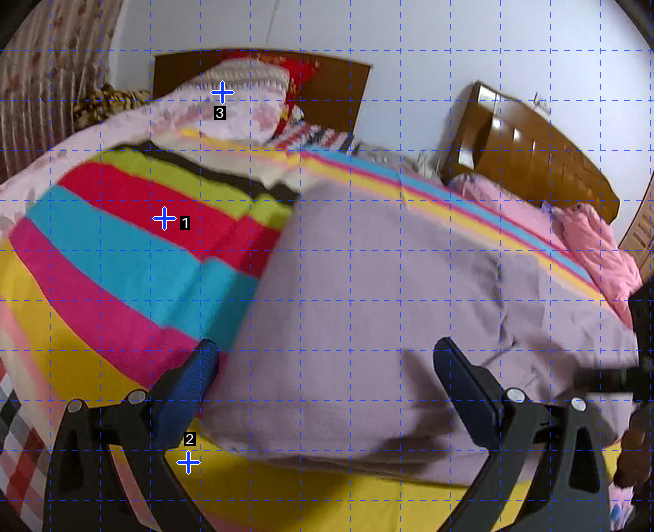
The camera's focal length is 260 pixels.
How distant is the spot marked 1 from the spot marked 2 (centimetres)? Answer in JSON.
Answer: {"value_cm": 20.3}
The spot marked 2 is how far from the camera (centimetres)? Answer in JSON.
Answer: {"value_cm": 8.5}
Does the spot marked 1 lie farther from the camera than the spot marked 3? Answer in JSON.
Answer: {"value": false}
